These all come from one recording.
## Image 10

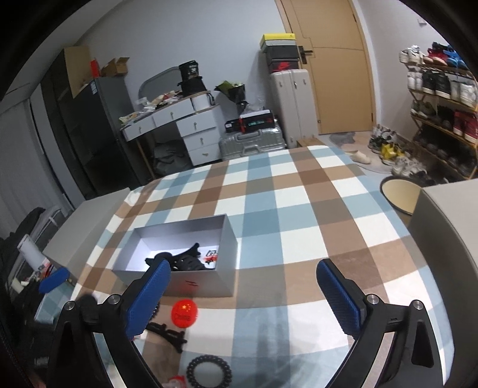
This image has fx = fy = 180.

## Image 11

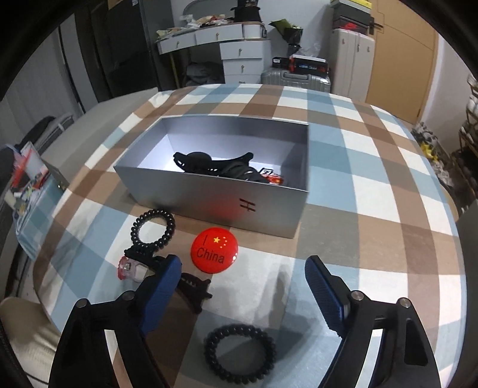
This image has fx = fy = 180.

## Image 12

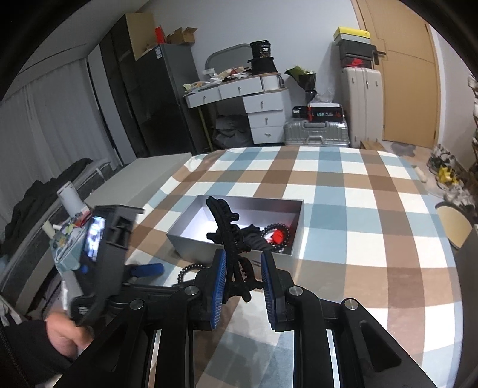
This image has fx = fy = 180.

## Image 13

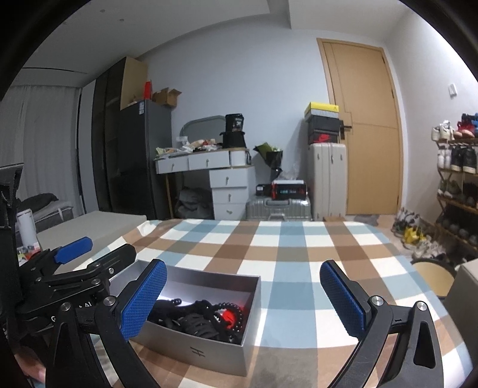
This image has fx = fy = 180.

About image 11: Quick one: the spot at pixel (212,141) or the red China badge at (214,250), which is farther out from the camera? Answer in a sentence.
Measured from the camera, the farther of the red China badge at (214,250) and the spot at pixel (212,141) is the spot at pixel (212,141).
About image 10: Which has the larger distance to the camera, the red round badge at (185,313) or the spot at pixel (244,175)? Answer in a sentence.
In terms of distance to the camera, between the red round badge at (185,313) and the spot at pixel (244,175) the larger belongs to the spot at pixel (244,175).
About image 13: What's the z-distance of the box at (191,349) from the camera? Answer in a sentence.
The box at (191,349) appears at a camera distance of 11.9 cm.
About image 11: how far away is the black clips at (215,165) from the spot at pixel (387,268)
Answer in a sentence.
The distance from the spot at pixel (387,268) to the black clips at (215,165) is 20.1 cm.
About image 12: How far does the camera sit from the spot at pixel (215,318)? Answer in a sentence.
The distance between the camera and the spot at pixel (215,318) comes out to 6.9 cm.
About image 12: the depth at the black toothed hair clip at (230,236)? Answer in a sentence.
From the lens, the black toothed hair clip at (230,236) is about 14.0 cm away.
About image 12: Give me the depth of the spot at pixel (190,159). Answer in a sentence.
The distance from the camera to the spot at pixel (190,159) is 59.8 cm.
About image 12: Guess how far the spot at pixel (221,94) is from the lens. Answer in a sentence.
The spot at pixel (221,94) sits 140.0 cm from the camera.
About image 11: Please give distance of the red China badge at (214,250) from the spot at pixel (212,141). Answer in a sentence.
In the real scene, the red China badge at (214,250) and the spot at pixel (212,141) are separated by 13.5 cm, point to point.
